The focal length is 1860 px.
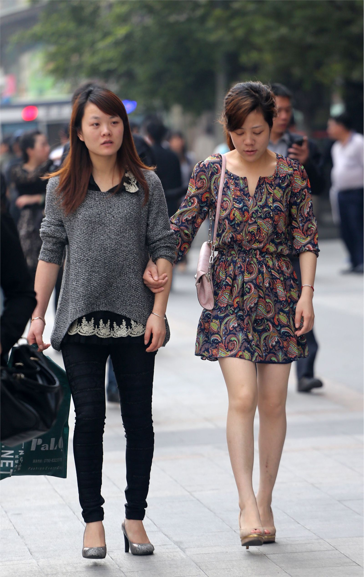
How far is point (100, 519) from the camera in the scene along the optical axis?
23.5ft

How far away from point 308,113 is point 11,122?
1200 centimetres

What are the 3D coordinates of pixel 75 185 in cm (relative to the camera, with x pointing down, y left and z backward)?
(-39, 41, -712)

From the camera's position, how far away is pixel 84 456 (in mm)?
7117

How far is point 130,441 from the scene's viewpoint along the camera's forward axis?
289 inches

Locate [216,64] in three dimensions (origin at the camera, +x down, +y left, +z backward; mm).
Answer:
(-5298, -820, -43969)

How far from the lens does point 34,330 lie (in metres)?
7.06

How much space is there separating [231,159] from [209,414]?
4.84 m

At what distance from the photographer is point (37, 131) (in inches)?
682

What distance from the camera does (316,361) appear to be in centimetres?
1556

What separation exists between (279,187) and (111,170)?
0.74 m

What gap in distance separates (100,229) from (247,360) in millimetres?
845

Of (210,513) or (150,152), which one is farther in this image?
(150,152)

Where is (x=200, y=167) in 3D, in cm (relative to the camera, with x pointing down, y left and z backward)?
(-50, -7, -765)

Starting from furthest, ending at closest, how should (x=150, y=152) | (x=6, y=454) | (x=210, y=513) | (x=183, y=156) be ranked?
(x=183, y=156) → (x=150, y=152) → (x=210, y=513) → (x=6, y=454)

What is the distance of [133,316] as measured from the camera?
7.06m

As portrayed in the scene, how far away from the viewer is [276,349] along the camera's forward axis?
7.54 metres

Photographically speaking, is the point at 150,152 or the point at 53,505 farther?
the point at 150,152

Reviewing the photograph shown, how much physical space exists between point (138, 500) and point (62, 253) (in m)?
1.03

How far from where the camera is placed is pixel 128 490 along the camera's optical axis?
739 cm

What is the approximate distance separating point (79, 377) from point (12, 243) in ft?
4.87

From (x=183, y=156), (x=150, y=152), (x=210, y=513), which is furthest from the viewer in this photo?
(x=183, y=156)
